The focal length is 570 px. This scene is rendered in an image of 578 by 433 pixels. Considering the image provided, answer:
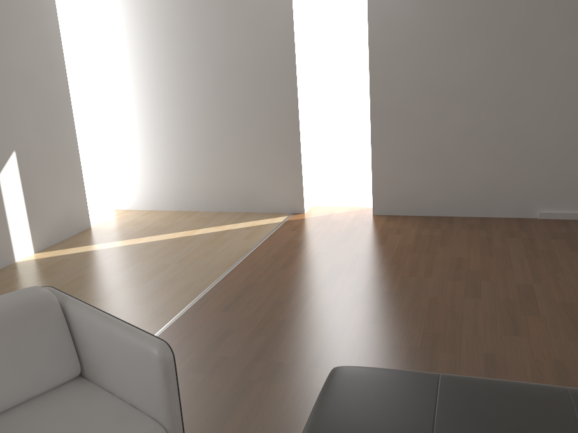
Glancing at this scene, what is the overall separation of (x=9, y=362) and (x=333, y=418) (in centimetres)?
117

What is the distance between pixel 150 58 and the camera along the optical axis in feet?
19.3

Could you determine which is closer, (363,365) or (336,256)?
(363,365)

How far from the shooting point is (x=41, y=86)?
16.7ft

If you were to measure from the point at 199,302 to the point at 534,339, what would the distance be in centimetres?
206

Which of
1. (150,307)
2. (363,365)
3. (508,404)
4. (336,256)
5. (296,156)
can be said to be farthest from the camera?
(296,156)

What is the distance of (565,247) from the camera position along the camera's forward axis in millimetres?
4369

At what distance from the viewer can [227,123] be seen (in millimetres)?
5809

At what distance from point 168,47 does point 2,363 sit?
14.4 feet

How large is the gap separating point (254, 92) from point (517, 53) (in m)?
2.43

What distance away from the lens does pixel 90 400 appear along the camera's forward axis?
2.04 meters

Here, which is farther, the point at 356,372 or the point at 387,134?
the point at 387,134

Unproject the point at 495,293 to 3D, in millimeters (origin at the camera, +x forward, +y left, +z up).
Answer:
(3624, -1316, -493)

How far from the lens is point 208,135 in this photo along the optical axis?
233 inches

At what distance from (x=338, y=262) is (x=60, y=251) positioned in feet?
8.33

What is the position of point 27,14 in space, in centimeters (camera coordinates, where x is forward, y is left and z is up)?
(491, 230, 177)

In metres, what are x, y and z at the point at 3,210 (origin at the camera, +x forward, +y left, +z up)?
(4.71, 2.40, 0.05)

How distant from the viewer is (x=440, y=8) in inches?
194

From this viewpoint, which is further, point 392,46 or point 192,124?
point 192,124

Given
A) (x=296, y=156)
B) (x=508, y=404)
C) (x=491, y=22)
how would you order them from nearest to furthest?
(x=508, y=404)
(x=491, y=22)
(x=296, y=156)

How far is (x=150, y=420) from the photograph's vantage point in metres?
1.90

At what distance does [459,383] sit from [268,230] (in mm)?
3386

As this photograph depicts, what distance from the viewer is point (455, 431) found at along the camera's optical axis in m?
1.80
